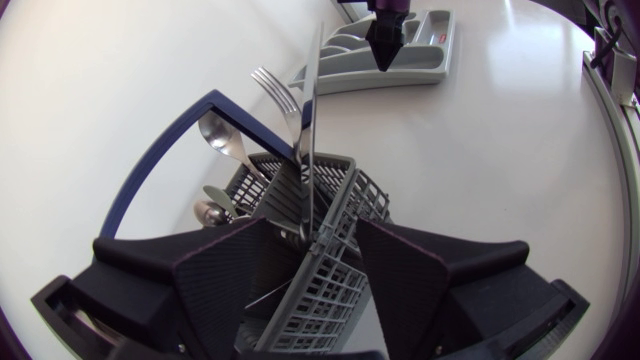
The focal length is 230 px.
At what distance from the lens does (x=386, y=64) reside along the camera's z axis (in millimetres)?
289

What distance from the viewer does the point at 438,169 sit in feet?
0.76

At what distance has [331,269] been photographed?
0.14 metres

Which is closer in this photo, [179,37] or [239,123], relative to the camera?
[239,123]

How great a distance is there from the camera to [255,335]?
0.14 m

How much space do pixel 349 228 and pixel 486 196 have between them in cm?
15.3

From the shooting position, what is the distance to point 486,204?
0.564ft

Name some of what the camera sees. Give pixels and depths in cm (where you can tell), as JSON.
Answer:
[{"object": "fork", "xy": [270, 85], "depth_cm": 17.5}, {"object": "basket", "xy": [320, 290], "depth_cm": 13.1}, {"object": "knife", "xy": [311, 110]}]

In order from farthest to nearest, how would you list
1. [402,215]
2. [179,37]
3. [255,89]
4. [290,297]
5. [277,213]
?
[255,89]
[179,37]
[402,215]
[277,213]
[290,297]

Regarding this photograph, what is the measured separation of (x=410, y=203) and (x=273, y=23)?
86.9cm

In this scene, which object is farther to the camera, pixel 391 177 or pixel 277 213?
pixel 391 177

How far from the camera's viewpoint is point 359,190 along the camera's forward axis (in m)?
0.16

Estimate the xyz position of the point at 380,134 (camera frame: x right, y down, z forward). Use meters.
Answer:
(0.102, -0.042, 0.320)

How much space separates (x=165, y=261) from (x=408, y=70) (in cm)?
36.6

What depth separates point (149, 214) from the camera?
532mm

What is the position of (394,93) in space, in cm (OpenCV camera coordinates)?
(14.3, -11.9, 35.7)

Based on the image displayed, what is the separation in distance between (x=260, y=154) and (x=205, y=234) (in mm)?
175

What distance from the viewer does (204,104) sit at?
5.50 inches
